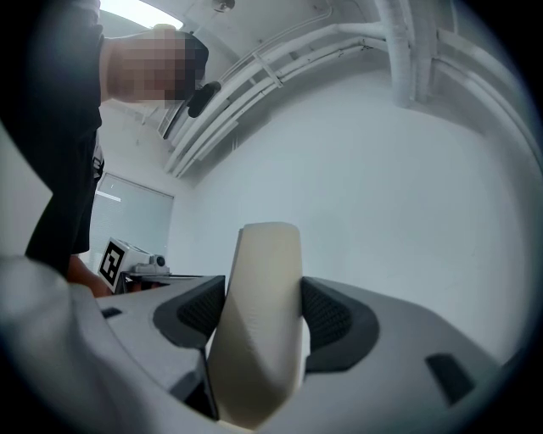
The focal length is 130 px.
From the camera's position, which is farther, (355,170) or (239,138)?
(239,138)

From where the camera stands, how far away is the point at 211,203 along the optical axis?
1.385 metres

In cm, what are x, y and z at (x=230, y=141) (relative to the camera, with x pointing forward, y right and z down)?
(151.5, -53.6, -98.9)

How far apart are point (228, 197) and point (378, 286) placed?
4.262 feet

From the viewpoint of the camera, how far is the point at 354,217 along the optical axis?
0.595 meters

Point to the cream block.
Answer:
(260,322)

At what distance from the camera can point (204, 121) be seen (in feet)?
3.611

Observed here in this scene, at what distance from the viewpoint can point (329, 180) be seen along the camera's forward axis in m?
0.706

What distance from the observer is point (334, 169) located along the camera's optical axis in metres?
0.701

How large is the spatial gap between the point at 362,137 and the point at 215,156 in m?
1.728

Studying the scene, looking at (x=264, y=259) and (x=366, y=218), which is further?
(x=366, y=218)

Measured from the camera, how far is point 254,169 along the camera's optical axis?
43.32 inches

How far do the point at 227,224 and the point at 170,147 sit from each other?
69.04 inches

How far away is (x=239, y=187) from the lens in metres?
1.151

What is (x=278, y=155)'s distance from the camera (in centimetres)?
97.1

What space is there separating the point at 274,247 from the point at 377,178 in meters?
0.760

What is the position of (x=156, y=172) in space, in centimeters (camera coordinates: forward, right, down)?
(140.5, -161.4, -61.3)

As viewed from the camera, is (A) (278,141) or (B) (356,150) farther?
(A) (278,141)
